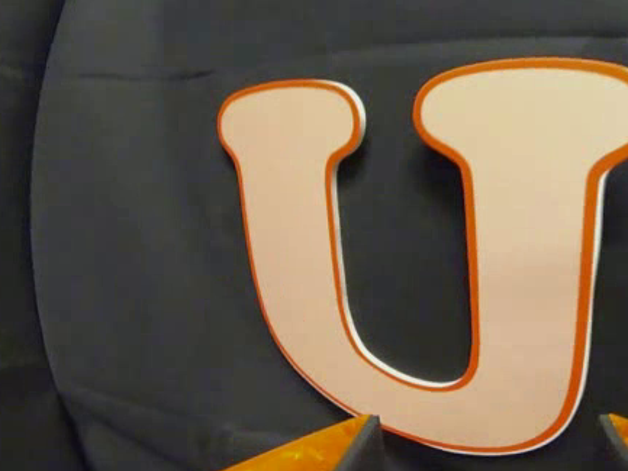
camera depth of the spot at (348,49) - 35.4cm
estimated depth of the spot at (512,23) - 27.1cm
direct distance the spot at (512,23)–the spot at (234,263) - 33.7cm
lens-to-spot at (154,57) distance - 47.3cm
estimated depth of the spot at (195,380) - 49.9cm
